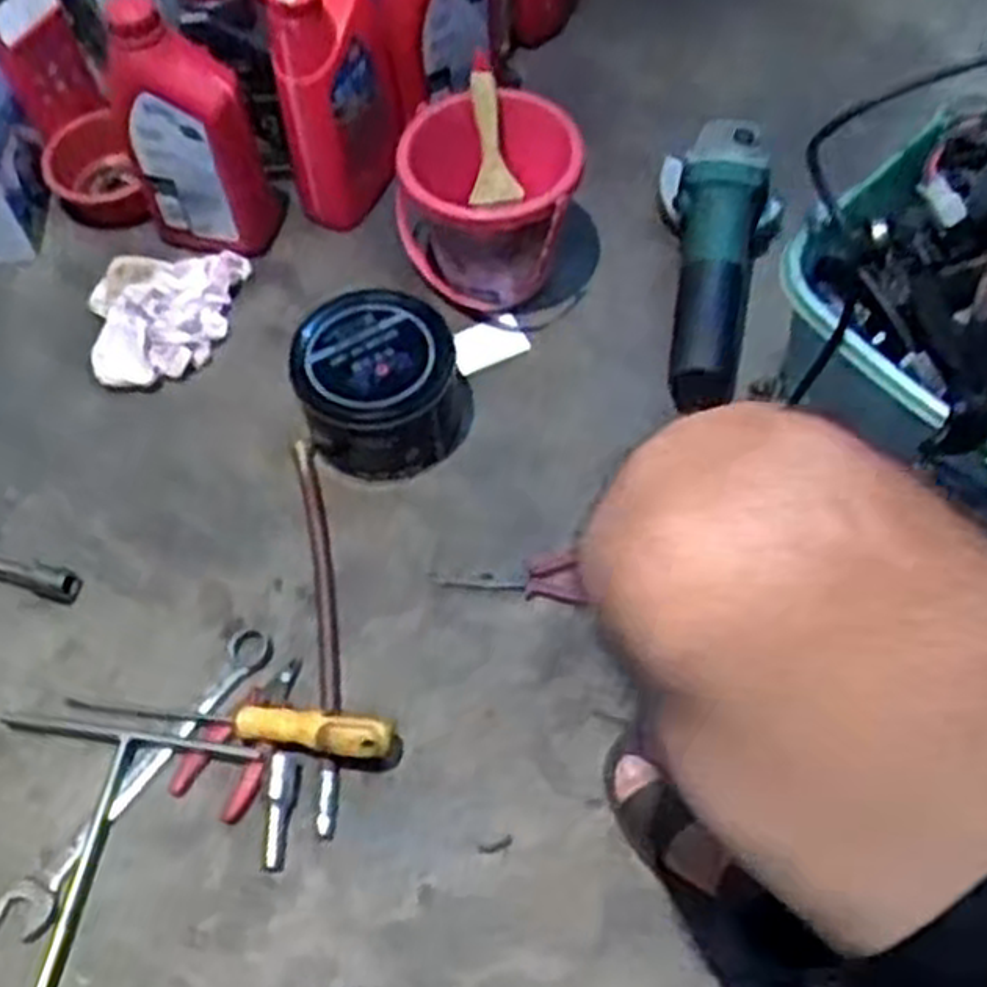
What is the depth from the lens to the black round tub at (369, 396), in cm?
91.1
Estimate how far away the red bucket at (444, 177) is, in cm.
97.3
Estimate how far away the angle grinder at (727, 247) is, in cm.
96.8
